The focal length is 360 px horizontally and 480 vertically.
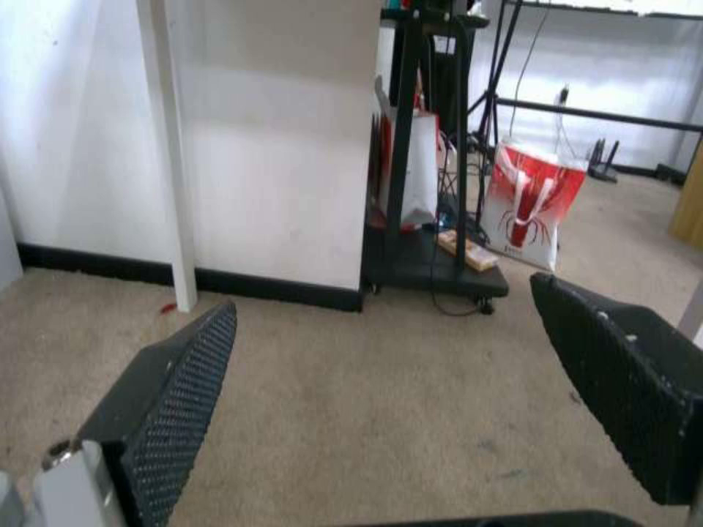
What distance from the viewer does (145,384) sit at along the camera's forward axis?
3.06 inches

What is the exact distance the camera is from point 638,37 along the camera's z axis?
2481 mm

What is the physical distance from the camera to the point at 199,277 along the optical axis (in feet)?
3.000

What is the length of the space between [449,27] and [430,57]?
5.782 ft

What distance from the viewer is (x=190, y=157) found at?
816 millimetres

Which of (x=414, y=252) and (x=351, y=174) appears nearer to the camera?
(x=351, y=174)

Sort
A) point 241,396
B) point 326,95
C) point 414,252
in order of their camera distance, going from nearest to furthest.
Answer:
point 241,396, point 326,95, point 414,252

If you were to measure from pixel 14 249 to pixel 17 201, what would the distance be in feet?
0.293

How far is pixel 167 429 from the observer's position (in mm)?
77

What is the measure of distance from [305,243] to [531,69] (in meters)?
2.448

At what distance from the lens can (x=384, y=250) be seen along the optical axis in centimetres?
99.5

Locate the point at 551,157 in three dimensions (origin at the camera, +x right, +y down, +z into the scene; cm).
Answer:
(67.5, -28.8, 120.2)

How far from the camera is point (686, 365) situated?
69 mm

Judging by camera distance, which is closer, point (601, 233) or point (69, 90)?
point (69, 90)

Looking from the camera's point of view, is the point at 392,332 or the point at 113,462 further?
the point at 392,332

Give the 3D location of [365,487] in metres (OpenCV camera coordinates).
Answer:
(0.021, 0.260, 0.568)

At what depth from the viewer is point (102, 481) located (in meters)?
0.062

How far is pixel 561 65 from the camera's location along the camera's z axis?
256.3 cm

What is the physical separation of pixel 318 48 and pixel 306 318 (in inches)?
18.27

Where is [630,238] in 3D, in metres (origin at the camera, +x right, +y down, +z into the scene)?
(1.279, -0.108, 1.631)

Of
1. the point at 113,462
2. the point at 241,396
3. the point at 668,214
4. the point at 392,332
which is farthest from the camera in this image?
the point at 668,214

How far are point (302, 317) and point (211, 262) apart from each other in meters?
0.257

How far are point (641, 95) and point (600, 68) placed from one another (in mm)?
368
